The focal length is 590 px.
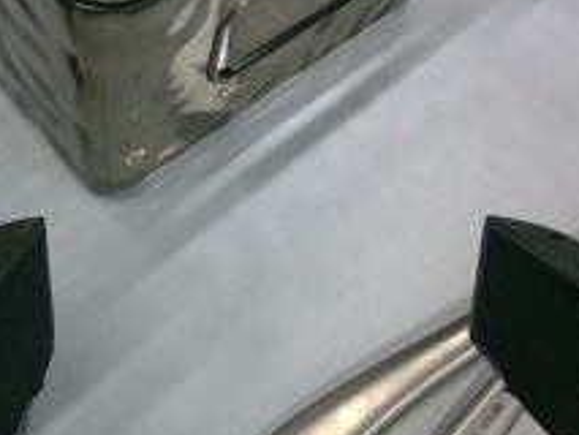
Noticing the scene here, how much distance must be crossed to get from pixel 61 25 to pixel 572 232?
173 millimetres

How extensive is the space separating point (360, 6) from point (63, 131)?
0.346 ft

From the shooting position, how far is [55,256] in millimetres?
159

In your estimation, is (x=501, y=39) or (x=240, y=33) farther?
(x=501, y=39)

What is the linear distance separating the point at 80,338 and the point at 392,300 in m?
0.09

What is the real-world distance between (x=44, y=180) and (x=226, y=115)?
0.06 m

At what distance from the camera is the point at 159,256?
16.6 cm

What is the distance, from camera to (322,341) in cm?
16.8

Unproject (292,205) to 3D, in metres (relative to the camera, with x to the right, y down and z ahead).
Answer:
(0.000, -0.004, 0.185)

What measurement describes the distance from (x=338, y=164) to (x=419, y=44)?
0.217ft

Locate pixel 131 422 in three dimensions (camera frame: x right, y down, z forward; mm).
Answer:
(-40, 52, 146)

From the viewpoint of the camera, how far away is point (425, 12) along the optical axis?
23.6 centimetres

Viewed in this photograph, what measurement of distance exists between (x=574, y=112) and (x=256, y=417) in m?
0.16

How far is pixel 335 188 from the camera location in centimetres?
19.1

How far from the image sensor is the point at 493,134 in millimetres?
217

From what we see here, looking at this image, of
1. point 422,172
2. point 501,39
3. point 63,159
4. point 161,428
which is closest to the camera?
point 161,428

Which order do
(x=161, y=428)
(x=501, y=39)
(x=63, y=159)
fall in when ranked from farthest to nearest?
(x=501, y=39), (x=63, y=159), (x=161, y=428)

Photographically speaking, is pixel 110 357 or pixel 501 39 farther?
pixel 501 39

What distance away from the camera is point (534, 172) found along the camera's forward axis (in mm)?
214

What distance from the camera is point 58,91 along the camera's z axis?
0.14 meters

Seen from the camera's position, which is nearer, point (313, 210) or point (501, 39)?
point (313, 210)

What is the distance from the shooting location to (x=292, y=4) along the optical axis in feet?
0.72

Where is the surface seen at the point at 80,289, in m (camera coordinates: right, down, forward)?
(-0.058, 0.020, 0.156)
